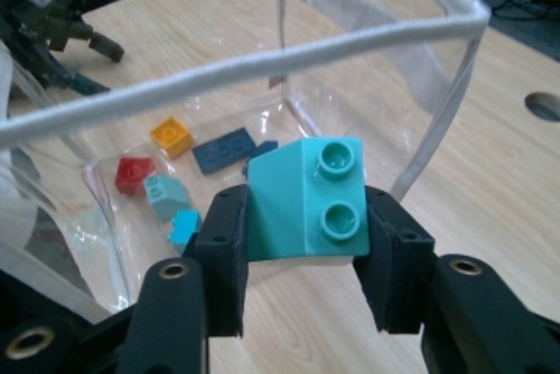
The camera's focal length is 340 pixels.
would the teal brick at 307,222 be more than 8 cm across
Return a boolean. false
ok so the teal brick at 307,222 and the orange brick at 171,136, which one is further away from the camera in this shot orange brick
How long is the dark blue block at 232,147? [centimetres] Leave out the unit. 6.0
